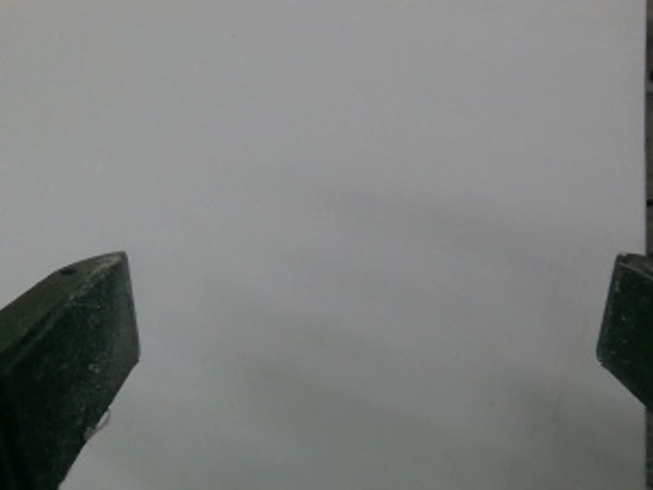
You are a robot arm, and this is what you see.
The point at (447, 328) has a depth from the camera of 126 millimetres.
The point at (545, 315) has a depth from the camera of 124 millimetres.
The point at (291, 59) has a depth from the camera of 198 millimetres.
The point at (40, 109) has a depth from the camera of 199 millimetres.
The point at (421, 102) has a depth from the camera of 175 millimetres.
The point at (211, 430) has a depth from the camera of 118 millimetres.
